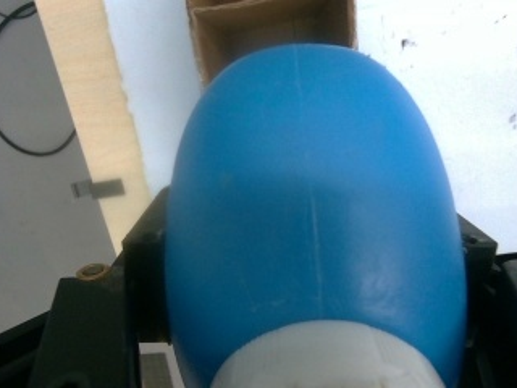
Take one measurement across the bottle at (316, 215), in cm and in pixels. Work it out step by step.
True size ~ 6.1 cm
Edges: (167, 215), (454, 215)
Size in the image = 454 - 167 = 287 px
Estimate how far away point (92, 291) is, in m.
0.066
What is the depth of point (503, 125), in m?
0.373
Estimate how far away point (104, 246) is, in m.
1.189
